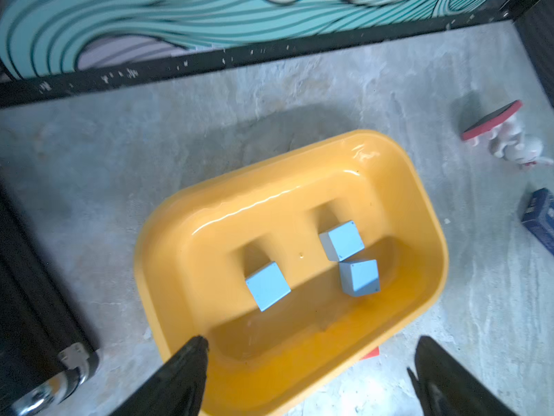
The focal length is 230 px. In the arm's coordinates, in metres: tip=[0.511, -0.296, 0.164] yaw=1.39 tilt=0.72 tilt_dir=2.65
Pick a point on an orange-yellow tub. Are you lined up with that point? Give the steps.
Orange-yellow tub: at (249, 218)
Going straight down, the gripper lands at: (276, 302)
Offset right in the picture ≈ -0.027 m
Offset up in the picture ≈ 0.073 m
Picture right, in the arm's axes = (cos(yaw), sin(yaw)) = (cos(1.39), sin(1.39)) = (0.180, 0.984)
Picture up, in the arm's axes = (-sin(yaw), cos(yaw)) = (-0.984, 0.180)
Move = offset right × picture right + offset up × picture up = -0.027 × (0.180, 0.984) + 0.073 × (-0.984, 0.180) = (-0.077, -0.013) m
Target = tip + move = (0.511, -0.296) + (-0.077, -0.013) = (0.434, -0.309) m
Distance to move = √((-0.077)² + (-0.013)²) = 0.078 m
Lined up (within 0.02 m)? 0.078 ≥ 0.02, so no
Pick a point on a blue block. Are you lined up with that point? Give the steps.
Blue block: at (359, 273)
Going straight down, the gripper lands at: (276, 302)
Offset right in the picture ≈ 0.082 m
Offset up in the picture ≈ 0.021 m
Picture right, in the arm's axes = (cos(yaw), sin(yaw)) = (cos(1.39), sin(1.39)) = (0.180, 0.984)
Picture up, in the arm's axes = (-sin(yaw), cos(yaw)) = (-0.984, 0.180)
Move = offset right × picture right + offset up × picture up = 0.082 × (0.180, 0.984) + 0.021 × (-0.984, 0.180) = (-0.006, 0.084) m
Target = tip + move = (0.511, -0.296) + (-0.006, 0.084) = (0.505, -0.212) m
Distance to move = √((-0.006)² + 0.084²) = 0.084 m
Lined up (within 0.02 m)? 0.084 ≥ 0.02, so no
